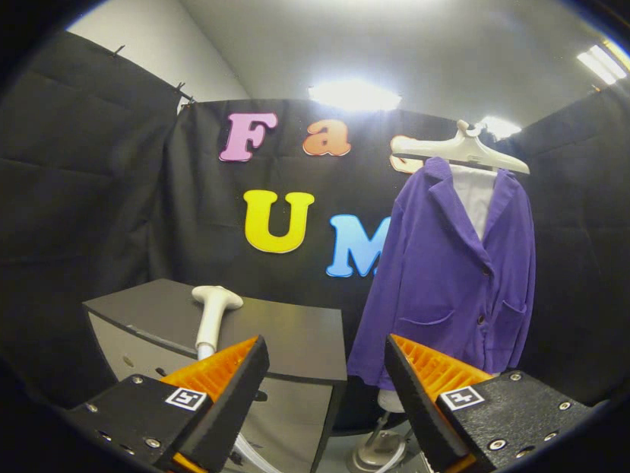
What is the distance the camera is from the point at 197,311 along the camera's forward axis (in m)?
0.469

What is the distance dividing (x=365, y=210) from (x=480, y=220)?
2.113 ft

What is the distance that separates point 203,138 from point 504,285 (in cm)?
136.4

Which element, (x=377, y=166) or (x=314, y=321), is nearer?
(x=314, y=321)

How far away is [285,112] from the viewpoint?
1.145m

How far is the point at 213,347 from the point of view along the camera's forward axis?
1.035 feet

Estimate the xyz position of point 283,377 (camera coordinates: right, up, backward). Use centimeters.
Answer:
(-4.7, -23.0, -30.0)

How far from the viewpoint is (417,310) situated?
0.450 meters

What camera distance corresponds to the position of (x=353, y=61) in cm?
215.2

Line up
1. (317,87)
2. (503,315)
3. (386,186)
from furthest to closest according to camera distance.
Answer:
1. (317,87)
2. (386,186)
3. (503,315)

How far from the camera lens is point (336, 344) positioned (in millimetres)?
402

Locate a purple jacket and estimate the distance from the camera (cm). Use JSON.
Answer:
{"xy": [452, 278], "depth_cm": 44.2}

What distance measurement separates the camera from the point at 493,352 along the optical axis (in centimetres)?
39.0

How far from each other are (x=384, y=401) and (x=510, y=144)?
60.25 inches

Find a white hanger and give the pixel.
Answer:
(462, 151)

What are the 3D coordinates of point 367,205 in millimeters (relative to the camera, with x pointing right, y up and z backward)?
(231, 156, -1076)

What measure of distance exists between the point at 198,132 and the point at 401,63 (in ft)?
7.866

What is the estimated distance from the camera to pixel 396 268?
481 mm

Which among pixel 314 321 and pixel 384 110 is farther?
pixel 384 110

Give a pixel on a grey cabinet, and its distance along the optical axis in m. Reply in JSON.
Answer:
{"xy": [296, 335], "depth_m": 0.430}
